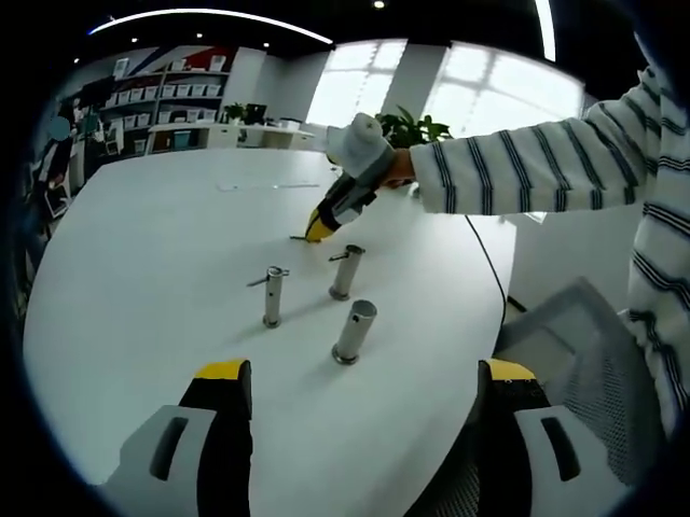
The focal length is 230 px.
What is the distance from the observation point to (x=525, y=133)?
199 millimetres

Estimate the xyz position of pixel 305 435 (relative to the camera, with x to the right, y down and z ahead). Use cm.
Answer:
(-4.0, 12.6, 12.9)

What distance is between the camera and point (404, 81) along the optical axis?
7.462 ft

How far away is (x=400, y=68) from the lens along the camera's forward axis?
2.245 meters

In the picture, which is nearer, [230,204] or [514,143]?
[514,143]

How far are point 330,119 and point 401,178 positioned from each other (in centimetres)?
402.8

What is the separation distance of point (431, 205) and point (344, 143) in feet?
0.450

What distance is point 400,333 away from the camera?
25.0cm

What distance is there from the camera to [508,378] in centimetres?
8.0

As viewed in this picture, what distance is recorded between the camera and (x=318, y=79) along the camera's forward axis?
11.046 feet

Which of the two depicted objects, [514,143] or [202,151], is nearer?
[514,143]

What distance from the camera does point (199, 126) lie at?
189.8 cm

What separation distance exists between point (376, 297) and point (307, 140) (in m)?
3.361

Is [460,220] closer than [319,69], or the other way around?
[460,220]

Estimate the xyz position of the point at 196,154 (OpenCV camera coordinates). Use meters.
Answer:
(-0.636, -0.424, 0.644)

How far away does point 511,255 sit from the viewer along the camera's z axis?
2.356 ft

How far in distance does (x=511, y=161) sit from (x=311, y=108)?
467.1 centimetres

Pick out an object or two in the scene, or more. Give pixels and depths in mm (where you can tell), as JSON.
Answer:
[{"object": "pins", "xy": [355, 331], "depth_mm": 173}, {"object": "grey chair", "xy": [582, 345]}]
